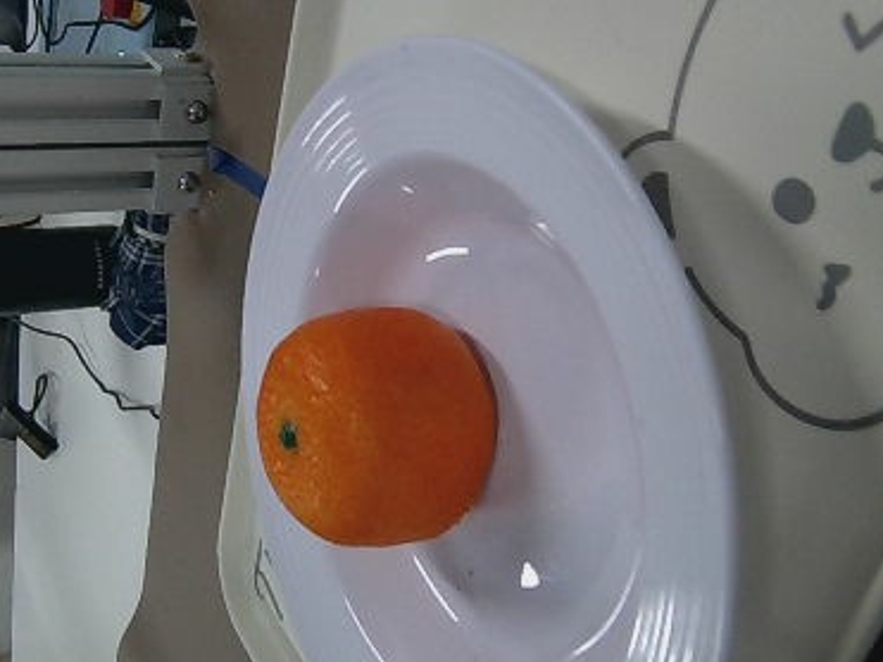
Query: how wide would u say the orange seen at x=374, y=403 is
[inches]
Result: 2.7
